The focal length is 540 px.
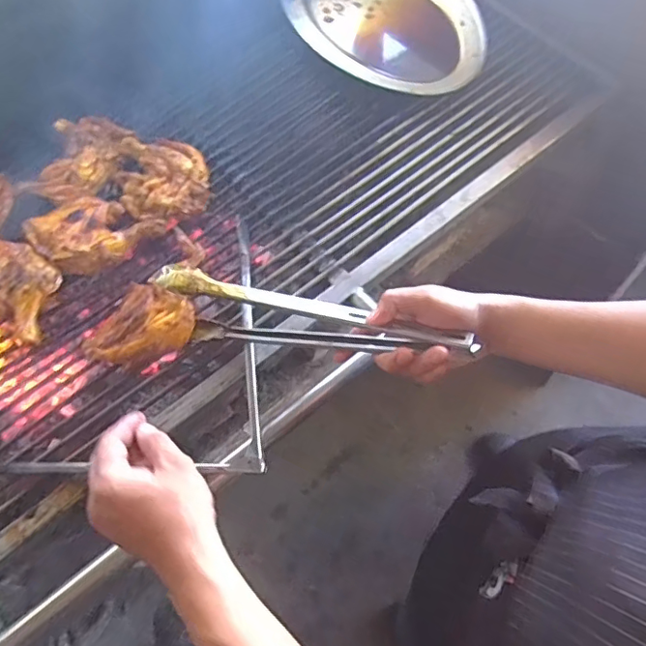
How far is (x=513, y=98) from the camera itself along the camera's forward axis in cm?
77.8

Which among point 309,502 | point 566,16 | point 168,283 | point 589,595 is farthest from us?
point 309,502

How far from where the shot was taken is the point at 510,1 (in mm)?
808

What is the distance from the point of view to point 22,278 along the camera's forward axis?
0.682 metres

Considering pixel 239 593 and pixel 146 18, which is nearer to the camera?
pixel 239 593

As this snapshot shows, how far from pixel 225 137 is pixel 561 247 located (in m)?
0.627

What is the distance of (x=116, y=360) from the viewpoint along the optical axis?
62.7 cm

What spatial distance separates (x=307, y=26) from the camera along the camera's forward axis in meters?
0.817

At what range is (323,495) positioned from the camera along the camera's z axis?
143.9 cm

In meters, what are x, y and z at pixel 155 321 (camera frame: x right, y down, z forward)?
(-0.189, -0.001, 0.628)

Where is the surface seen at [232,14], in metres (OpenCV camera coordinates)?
(-0.118, -0.408, 0.724)

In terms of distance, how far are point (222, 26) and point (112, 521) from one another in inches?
24.78

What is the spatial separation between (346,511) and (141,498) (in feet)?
3.575

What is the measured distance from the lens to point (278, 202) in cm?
73.0

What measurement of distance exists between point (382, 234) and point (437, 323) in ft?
0.702

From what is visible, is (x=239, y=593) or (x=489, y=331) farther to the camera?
(x=489, y=331)

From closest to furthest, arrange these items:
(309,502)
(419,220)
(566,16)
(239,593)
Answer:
(239,593)
(419,220)
(566,16)
(309,502)

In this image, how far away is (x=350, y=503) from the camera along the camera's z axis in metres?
1.428

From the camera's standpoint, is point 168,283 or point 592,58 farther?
point 592,58

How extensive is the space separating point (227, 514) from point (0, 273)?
93.4cm

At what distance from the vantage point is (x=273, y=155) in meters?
0.760

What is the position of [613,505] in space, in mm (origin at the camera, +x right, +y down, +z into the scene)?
(206, 130, 368)

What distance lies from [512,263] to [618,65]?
0.379 metres
